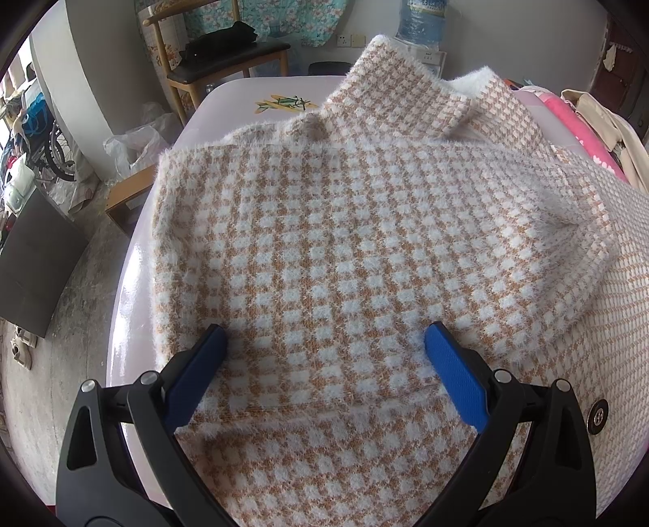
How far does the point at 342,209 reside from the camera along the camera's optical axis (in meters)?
0.141

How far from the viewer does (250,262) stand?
123 mm

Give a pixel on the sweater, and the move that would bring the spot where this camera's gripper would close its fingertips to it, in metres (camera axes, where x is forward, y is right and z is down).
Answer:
(345, 251), offset (-0.002, 0.010, -0.038)

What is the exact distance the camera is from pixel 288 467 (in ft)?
0.255

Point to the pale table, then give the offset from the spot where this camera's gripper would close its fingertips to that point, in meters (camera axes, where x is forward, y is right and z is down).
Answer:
(243, 97), offset (0.129, -0.106, -0.241)

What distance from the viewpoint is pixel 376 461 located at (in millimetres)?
79

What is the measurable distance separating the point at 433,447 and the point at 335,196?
0.145m

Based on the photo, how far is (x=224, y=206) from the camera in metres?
0.135

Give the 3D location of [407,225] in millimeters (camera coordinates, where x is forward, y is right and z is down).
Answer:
(136, 46, -19)

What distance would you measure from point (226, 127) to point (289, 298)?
0.213m

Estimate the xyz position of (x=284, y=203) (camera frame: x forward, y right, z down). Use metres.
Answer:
(0.139, -0.024, -0.031)

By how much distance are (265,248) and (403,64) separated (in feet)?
0.708

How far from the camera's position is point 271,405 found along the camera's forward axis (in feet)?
0.297

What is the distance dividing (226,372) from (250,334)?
22 millimetres

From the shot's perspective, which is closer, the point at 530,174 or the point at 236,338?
the point at 236,338

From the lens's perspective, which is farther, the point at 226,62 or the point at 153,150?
the point at 153,150

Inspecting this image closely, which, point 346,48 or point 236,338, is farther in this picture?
point 346,48

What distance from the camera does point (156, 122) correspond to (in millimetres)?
861

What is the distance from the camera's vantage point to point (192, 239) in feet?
0.407
